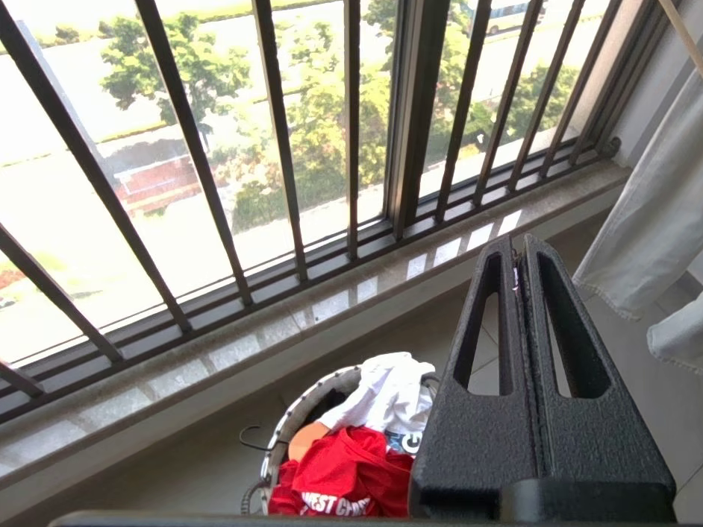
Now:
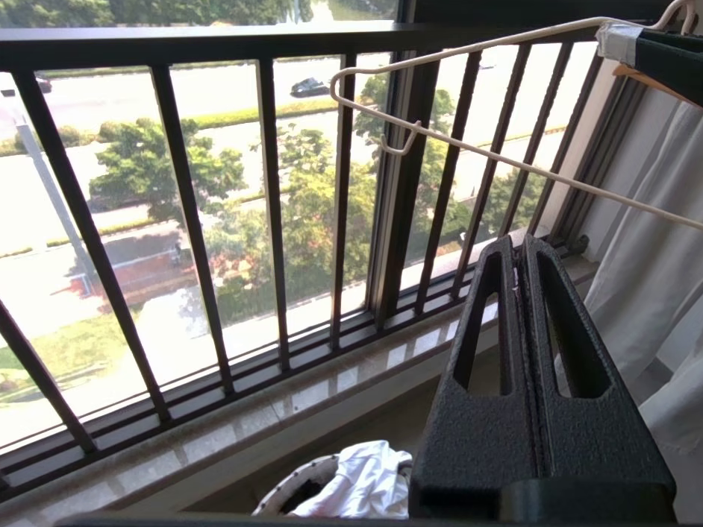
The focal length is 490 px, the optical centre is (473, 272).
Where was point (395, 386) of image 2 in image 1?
[416, 296]
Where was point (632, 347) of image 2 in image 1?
[660, 261]
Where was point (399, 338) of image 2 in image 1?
[419, 248]
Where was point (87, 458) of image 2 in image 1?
[115, 366]
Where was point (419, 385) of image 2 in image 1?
[441, 294]
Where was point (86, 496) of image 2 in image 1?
[120, 401]
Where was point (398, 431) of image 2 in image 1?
[420, 338]
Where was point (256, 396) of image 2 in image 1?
[275, 306]
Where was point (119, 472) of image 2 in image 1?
[148, 380]
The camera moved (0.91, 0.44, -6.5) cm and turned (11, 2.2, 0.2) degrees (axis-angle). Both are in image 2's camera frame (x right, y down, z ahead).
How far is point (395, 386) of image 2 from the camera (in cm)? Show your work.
Same point in image 1: (416, 296)
Lens distortion: small
Corrected for the turn = (416, 296) rotated by (-11, -2.2, -0.2) degrees = (395, 393)
Parallax in y = 393 - 386 = 7 px, too small to triangulate
Depth by eye ≈ 147.0 cm
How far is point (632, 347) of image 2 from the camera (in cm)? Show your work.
Same point in image 1: (660, 261)
Lens distortion: small
Corrected for the turn = (660, 261) rotated by (-11, -2.2, -0.2) degrees = (641, 355)
Parallax in x = 641 - 632 = 9 px, too small to triangulate
Depth by eye ≈ 102.7 cm
